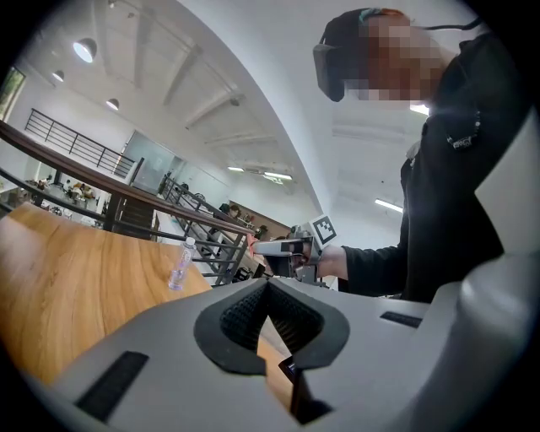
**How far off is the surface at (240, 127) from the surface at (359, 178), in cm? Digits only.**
376.5

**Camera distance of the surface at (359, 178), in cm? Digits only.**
287.6

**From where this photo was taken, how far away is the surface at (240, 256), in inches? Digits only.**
54.0

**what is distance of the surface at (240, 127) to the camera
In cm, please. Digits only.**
344.6

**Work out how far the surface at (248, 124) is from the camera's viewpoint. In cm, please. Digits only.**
315.4

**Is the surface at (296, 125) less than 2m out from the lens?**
Yes

